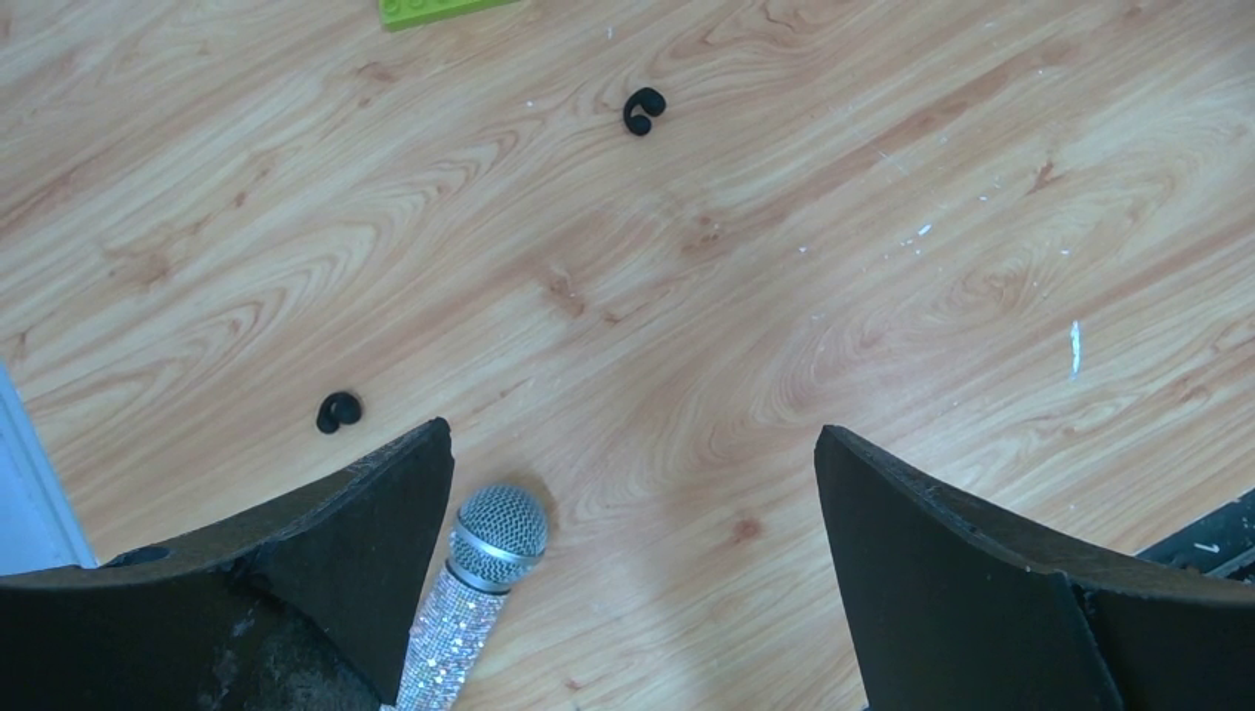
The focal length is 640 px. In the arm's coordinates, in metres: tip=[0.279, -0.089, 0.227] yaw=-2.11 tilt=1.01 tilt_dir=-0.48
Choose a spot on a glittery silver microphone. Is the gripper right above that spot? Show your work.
Glittery silver microphone: pixel (499, 533)
Spot straight below the gripper: (668, 435)
Offset right in the image ≈ -0.081 m
Offset up in the image ≈ -0.050 m
Image right, in the arm's axes = (cos(yaw), sin(yaw)) = (cos(-2.11), sin(-2.11)) = (-0.513, -0.858)
Image up, in the arm's axes = (-sin(yaw), cos(yaw)) = (0.858, -0.513)
Move = offset right * image right + offset up * image up = -0.081 * (-0.513, -0.858) + (-0.050) * (0.858, -0.513) = (-0.001, 0.095) m
New position = tip + move = (0.279, -0.089) + (-0.001, 0.095) = (0.278, 0.006) m
Distance to move = sqrt((-0.001)^2 + 0.095^2) = 0.095 m
Lined up (within 0.02 m)? 0.095 >= 0.02, so no
